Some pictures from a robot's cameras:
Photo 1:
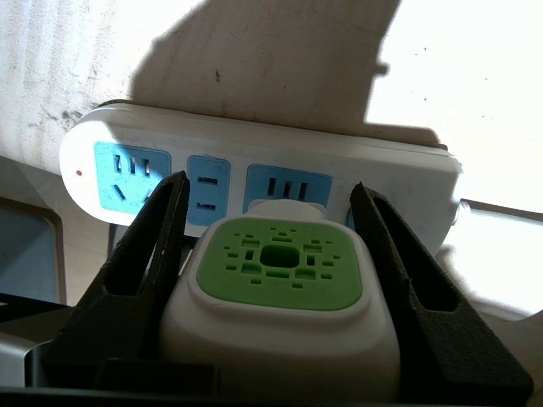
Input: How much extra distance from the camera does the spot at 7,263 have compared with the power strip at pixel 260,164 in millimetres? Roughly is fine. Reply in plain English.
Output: Depth-wise, the spot at 7,263 exceeds the power strip at pixel 260,164 by 833 millimeters.
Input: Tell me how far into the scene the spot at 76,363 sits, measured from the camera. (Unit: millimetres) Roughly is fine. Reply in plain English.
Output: Seen from the camera, the spot at 76,363 lies at a depth of 59 millimeters.
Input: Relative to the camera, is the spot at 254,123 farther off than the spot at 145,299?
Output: yes
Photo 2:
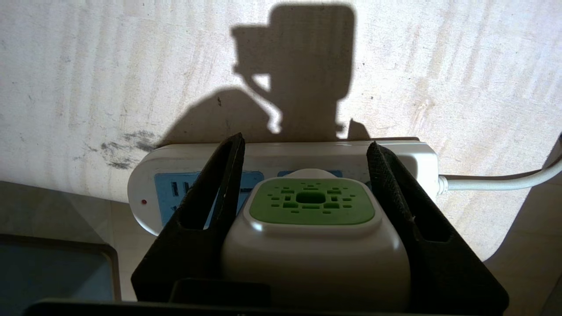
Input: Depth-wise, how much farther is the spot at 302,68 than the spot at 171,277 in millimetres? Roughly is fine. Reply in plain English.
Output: Taking the spot at 171,277 as the reference, the spot at 302,68 is farther away by 112 millimeters.
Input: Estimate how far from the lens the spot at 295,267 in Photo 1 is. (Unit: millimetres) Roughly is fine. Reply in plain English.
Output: The spot at 295,267 in Photo 1 has a depth from the camera of 82 millimeters.
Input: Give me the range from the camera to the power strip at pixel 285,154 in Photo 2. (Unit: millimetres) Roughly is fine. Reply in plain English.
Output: The camera's distance to the power strip at pixel 285,154 in Photo 2 comes out to 162 millimeters.
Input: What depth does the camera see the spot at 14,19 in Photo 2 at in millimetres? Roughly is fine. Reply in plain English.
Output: The z-distance from the camera to the spot at 14,19 in Photo 2 is 175 millimeters.
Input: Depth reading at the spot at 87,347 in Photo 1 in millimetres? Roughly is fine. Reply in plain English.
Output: Judging by eye, the spot at 87,347 in Photo 1 is 62 millimeters from the camera.
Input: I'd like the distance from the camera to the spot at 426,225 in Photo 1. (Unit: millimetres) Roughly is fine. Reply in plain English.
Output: The camera is separated from the spot at 426,225 in Photo 1 by 175 millimeters.
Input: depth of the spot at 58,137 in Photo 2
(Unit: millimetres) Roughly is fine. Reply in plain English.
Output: Relative to the camera, the spot at 58,137 in Photo 2 sits at a depth of 197 millimeters.
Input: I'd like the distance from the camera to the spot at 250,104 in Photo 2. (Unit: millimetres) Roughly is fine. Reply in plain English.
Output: Judging by eye, the spot at 250,104 in Photo 2 is 186 millimeters from the camera.
